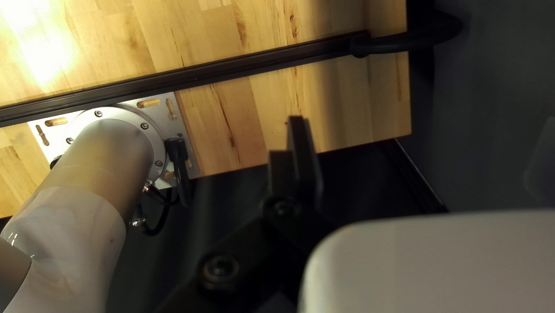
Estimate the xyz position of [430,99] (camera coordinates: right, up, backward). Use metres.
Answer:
(0.231, 0.087, -0.614)

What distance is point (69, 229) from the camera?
320 millimetres

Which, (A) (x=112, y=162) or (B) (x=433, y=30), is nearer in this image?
(A) (x=112, y=162)

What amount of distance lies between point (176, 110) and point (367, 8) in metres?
0.254

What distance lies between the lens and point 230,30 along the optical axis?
0.445 meters

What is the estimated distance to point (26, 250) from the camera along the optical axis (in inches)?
10.91

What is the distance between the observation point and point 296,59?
1.523ft

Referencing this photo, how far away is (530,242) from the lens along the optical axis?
0.247 feet

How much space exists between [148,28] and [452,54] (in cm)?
37.6

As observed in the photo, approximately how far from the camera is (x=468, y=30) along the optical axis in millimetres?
469

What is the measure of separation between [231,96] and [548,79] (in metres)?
0.321

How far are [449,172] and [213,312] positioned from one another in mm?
587

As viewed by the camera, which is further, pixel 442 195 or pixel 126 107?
pixel 442 195

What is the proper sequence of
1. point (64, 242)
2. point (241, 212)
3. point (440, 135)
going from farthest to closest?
point (241, 212) → point (440, 135) → point (64, 242)

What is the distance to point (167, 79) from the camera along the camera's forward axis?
1.526 feet

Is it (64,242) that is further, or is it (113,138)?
(113,138)

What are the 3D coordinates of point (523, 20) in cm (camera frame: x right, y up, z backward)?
(22.7, 12.6, -37.4)

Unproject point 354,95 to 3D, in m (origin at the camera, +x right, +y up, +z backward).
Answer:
(0.095, 0.076, -0.499)

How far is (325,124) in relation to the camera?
1.697ft

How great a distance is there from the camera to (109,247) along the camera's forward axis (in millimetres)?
332

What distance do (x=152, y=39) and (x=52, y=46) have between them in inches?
4.48

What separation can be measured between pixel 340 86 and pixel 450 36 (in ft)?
0.429

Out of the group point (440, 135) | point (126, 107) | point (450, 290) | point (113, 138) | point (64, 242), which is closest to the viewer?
point (450, 290)
